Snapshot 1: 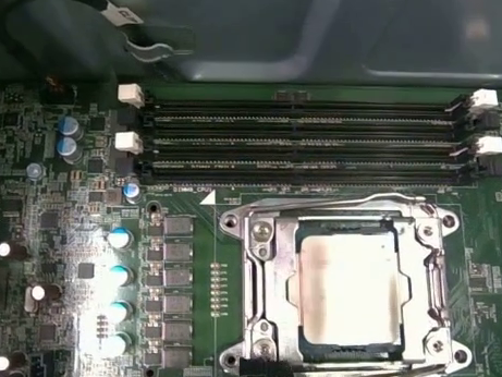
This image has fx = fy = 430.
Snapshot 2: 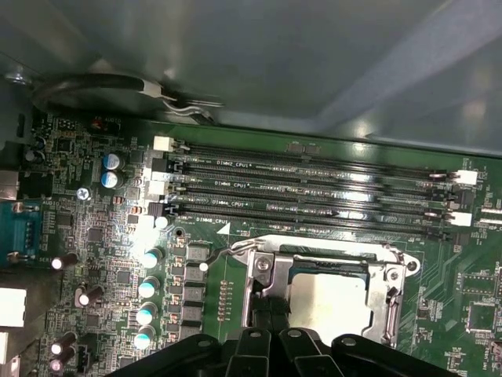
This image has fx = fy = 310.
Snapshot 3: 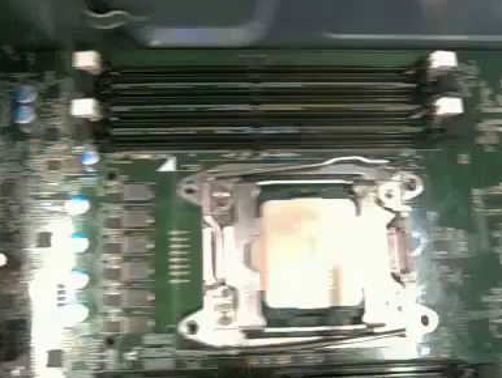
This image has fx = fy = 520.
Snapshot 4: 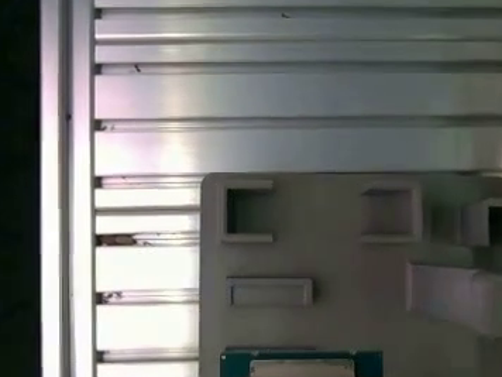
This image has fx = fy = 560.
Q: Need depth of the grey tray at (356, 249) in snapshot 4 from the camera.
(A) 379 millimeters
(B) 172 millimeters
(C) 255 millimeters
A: (A) 379 millimeters
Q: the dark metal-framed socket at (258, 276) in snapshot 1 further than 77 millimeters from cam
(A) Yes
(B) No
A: (A) Yes
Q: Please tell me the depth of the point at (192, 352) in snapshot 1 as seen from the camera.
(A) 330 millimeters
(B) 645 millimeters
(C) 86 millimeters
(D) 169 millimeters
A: (D) 169 millimeters
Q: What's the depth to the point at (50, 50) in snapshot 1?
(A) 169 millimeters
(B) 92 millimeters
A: (A) 169 millimeters
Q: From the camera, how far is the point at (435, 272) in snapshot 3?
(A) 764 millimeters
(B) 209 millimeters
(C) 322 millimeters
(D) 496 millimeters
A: (B) 209 millimeters
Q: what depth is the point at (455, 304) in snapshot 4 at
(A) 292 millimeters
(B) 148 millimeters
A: (A) 292 millimeters
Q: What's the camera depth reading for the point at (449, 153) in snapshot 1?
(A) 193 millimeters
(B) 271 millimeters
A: (A) 193 millimeters
